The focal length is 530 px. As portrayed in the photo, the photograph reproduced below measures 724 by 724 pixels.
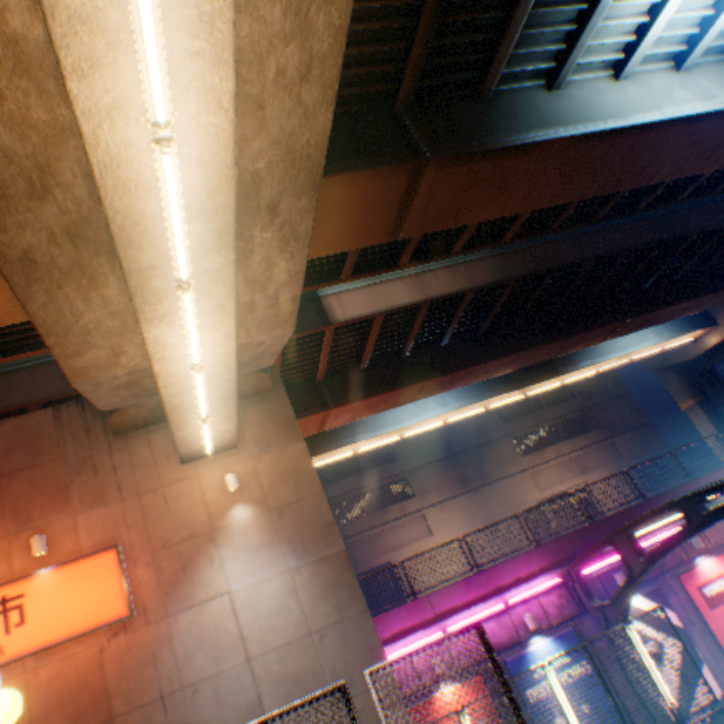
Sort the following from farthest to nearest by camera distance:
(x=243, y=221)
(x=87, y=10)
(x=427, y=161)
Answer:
(x=427, y=161) → (x=243, y=221) → (x=87, y=10)

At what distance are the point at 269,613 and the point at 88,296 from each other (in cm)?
863

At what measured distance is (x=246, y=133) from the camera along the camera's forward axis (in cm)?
630

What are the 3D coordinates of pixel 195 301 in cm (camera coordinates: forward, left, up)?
(767, 249, 89)

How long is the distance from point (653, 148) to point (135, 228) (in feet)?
37.3

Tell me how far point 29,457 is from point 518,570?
15563mm

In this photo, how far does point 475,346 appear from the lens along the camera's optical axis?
2166 cm

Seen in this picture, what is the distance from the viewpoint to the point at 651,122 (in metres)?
11.3

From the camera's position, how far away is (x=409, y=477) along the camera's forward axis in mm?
41189

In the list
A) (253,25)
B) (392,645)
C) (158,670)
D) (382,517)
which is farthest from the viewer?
(382,517)

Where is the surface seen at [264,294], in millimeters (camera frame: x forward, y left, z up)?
(9427, 1774, 1200)

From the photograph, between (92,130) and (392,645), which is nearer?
(92,130)

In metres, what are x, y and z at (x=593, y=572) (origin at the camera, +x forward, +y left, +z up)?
(18.02, -7.47, -6.87)

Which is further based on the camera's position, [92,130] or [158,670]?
[158,670]

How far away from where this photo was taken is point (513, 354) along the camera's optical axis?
21917mm

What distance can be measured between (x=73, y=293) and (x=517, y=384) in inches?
936

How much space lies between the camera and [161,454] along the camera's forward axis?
534 inches

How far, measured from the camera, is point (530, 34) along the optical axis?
9915 millimetres

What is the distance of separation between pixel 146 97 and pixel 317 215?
490 cm

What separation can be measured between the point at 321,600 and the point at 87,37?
12.1 m

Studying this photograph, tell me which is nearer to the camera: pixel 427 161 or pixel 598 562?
pixel 427 161

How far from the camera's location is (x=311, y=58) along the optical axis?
19.1 feet

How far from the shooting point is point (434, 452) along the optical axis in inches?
1677
